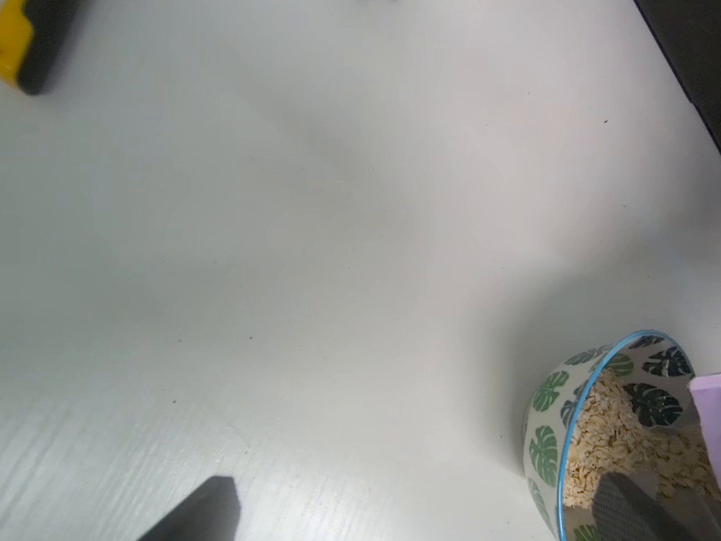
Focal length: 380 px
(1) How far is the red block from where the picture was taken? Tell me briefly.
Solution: I don't see the red block anywhere in the frame.
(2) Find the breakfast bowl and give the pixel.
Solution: column 544, row 448
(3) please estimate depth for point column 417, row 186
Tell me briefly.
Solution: Approximately 18.3 centimeters.
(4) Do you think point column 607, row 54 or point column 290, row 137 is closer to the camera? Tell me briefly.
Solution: Should be point column 290, row 137.
